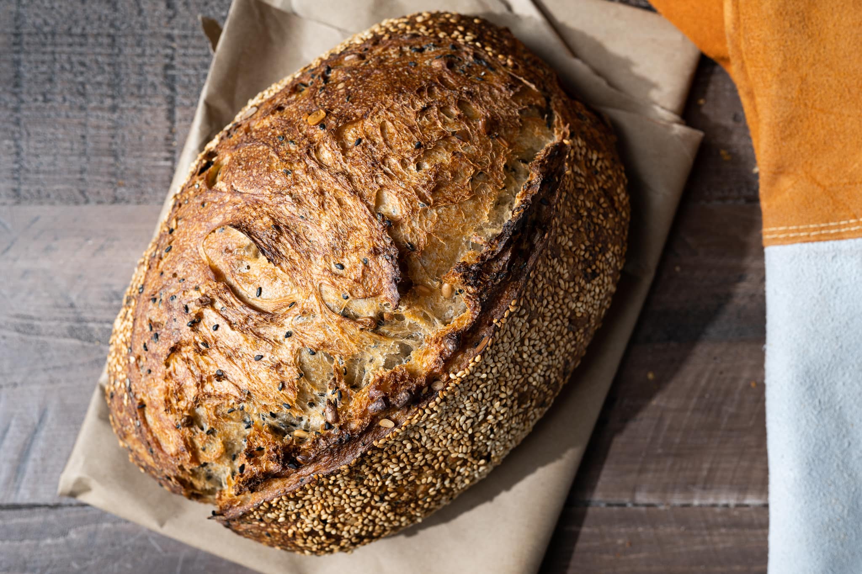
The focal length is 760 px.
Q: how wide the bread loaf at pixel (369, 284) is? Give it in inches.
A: 7.4 in
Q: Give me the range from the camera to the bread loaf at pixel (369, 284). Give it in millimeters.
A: 316 mm
